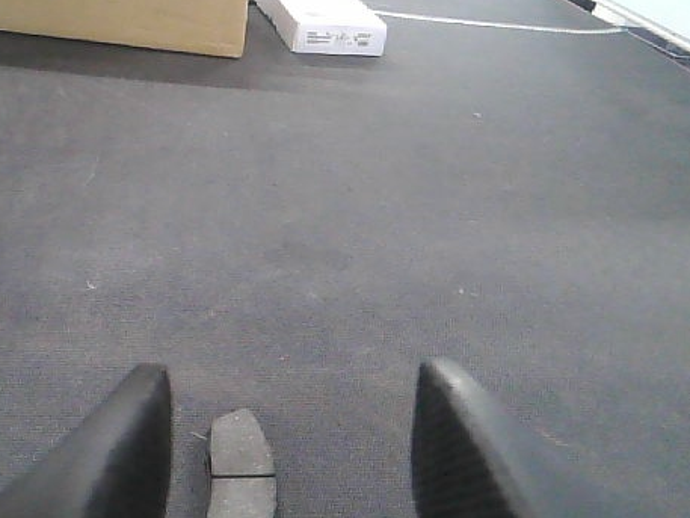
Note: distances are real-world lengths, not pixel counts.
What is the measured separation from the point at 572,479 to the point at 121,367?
0.402 metres

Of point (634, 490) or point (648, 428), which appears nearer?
point (634, 490)

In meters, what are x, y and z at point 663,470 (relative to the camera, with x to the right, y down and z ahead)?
(0.186, 0.123, 0.459)

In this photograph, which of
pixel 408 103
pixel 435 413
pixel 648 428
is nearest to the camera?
pixel 435 413

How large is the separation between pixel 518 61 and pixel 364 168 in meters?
0.547

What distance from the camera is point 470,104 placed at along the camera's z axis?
3.212 feet

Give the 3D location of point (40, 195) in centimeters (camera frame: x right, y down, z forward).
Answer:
(-25.6, -5.3, 61.1)

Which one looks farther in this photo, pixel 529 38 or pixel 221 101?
pixel 529 38

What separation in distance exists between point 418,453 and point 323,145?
68.9 cm

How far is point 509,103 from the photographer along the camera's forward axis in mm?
1009

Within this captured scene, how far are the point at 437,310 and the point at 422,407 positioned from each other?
0.446 meters

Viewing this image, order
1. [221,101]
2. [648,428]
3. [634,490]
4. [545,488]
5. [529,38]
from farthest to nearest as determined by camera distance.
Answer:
[529,38], [221,101], [648,428], [634,490], [545,488]

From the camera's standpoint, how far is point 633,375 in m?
0.535

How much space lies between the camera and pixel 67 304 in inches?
19.48

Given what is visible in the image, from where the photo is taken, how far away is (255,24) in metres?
1.151

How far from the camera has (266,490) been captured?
14.93 inches

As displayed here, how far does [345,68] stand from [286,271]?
21.00 inches

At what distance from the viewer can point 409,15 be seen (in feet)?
4.452

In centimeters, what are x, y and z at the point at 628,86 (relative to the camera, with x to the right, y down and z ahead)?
(42.8, -26.2, 115.4)

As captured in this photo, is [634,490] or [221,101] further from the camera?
[221,101]

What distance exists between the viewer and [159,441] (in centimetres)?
10.7

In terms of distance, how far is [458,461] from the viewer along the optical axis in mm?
100
